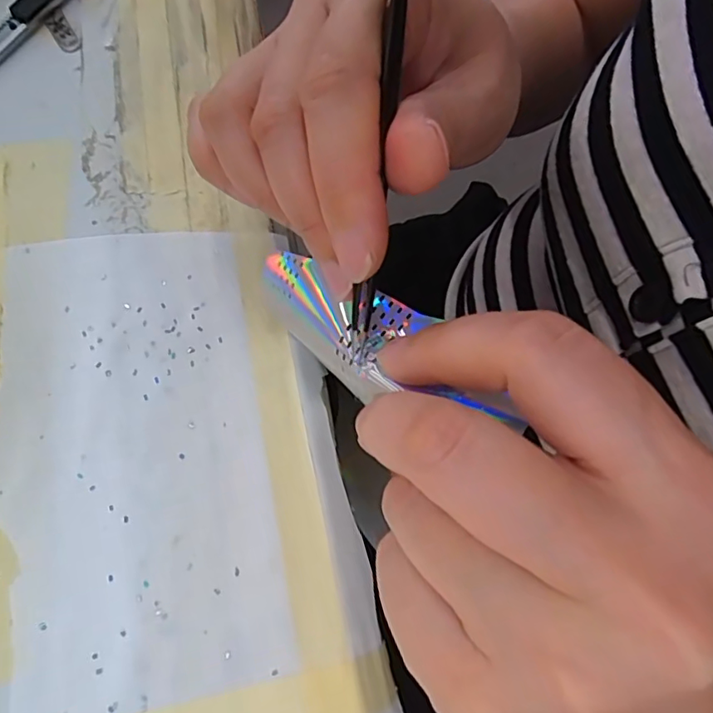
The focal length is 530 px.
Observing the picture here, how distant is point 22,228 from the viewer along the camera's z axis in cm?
18.9

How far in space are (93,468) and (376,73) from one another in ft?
0.469

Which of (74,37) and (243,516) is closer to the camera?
(243,516)

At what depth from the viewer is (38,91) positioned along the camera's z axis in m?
0.211

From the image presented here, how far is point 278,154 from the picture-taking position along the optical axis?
0.129 metres

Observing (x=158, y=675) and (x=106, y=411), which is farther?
(x=106, y=411)

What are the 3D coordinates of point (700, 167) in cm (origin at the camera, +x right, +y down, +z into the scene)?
(10.5, -6.0, 17.4)

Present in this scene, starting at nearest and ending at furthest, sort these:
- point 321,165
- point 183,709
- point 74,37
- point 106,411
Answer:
point 321,165
point 183,709
point 106,411
point 74,37

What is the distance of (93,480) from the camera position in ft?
0.537

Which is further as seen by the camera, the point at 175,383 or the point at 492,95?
the point at 175,383

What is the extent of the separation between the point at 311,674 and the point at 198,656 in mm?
33

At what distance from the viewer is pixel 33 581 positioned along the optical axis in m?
0.151

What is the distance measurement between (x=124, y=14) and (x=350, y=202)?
0.647 ft

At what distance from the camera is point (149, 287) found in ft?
0.618

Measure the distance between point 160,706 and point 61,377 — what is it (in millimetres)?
104

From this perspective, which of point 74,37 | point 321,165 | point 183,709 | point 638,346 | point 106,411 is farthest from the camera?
point 74,37

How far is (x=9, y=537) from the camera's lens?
15.4 cm

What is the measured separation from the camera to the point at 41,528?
0.512ft

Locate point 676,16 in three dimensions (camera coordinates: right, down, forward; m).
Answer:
(0.103, -0.113, 0.180)

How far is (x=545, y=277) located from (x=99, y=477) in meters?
0.220

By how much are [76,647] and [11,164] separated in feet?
0.590

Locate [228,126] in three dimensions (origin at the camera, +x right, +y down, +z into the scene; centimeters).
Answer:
(-3.5, -6.2, 13.5)

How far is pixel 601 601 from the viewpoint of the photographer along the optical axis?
95 mm
